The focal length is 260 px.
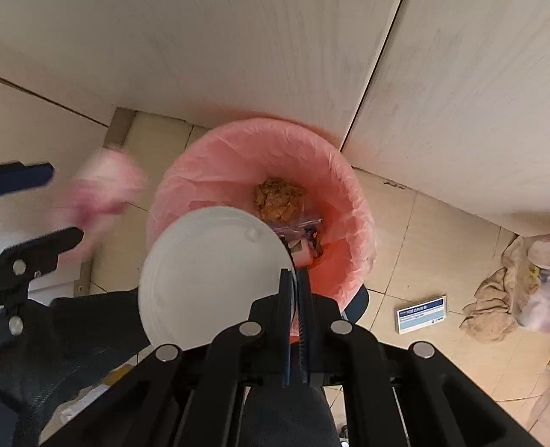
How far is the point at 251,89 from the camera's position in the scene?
0.277m

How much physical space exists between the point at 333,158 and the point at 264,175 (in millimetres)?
207

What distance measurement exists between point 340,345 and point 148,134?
2.411ft

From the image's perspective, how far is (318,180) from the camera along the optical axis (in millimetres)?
413

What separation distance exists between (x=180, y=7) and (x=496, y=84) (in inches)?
8.87

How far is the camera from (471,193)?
0.345 m

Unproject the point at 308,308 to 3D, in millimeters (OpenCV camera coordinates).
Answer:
(12, 32, 94)

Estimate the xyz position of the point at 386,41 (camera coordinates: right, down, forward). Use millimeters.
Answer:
(68, -112, 124)

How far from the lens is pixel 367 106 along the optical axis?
0.224 metres

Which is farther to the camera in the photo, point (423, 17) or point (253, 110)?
point (253, 110)

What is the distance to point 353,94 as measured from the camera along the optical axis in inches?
8.31

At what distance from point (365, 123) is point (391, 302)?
457 mm

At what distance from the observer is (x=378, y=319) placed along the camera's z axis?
1.867ft

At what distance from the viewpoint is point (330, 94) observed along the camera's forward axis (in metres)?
0.227

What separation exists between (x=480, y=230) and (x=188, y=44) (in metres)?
0.714

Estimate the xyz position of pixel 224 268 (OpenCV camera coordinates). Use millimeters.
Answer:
(-27, 24, 140)

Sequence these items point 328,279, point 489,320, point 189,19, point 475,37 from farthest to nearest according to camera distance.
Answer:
point 489,320, point 328,279, point 189,19, point 475,37

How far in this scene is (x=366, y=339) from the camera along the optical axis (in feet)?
0.230

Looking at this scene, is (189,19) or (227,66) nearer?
(189,19)

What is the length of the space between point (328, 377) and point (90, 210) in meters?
0.135

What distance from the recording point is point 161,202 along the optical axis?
349mm

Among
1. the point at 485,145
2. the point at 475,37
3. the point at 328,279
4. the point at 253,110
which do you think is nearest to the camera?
the point at 475,37

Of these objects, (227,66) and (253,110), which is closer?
(227,66)
